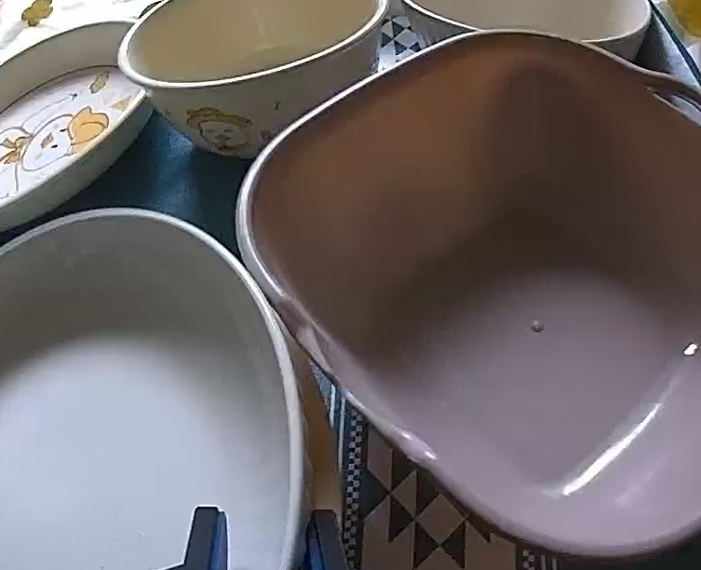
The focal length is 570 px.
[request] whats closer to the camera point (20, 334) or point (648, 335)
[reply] point (20, 334)
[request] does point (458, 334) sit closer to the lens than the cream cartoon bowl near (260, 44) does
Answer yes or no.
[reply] Yes.
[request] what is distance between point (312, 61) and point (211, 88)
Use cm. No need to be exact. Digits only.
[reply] 4
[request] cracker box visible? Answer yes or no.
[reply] No.
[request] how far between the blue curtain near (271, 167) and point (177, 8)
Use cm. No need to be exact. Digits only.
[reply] Not in view.
